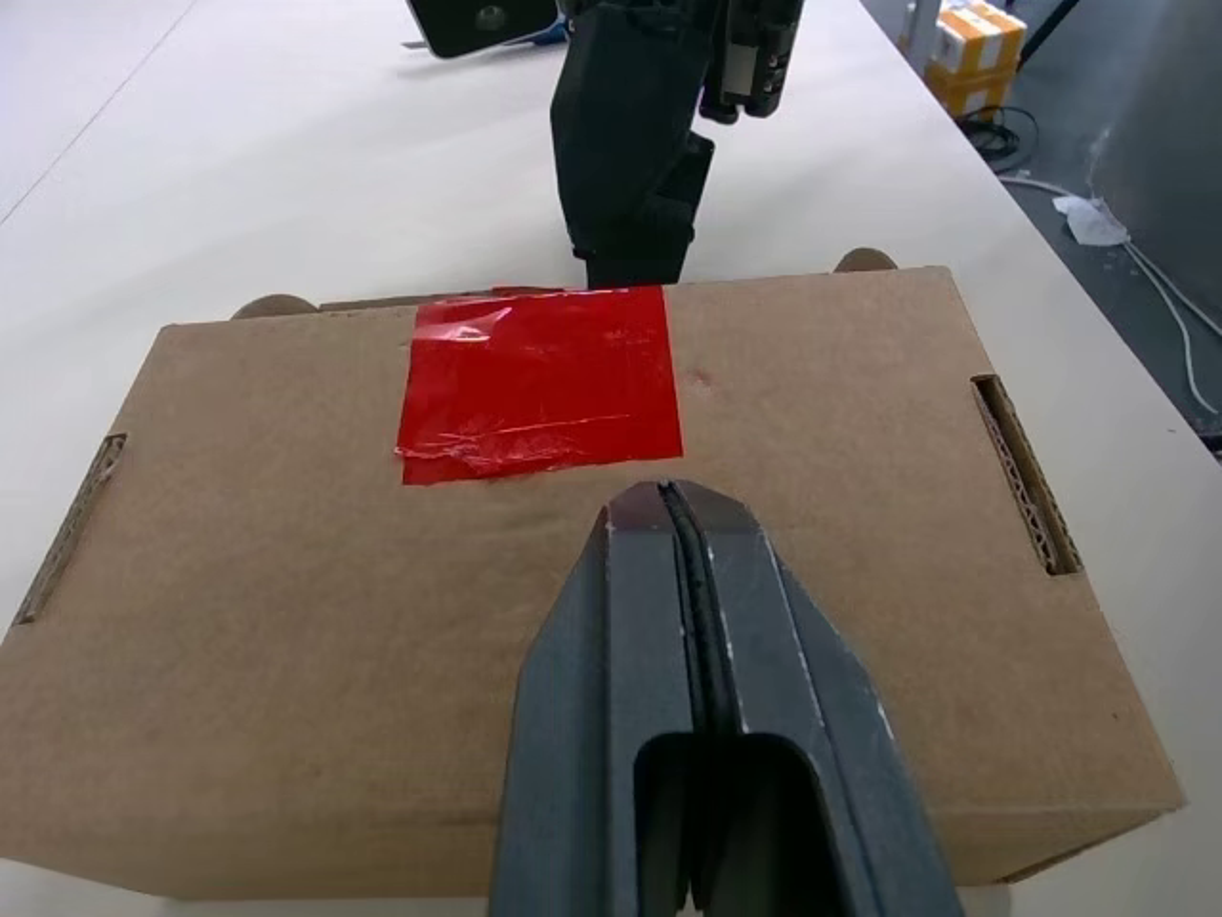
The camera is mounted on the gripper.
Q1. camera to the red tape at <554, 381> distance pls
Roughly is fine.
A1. The red tape at <554, 381> sits about 12 cm away.

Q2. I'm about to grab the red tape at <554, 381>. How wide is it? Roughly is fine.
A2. Somewhere near 4 cm.

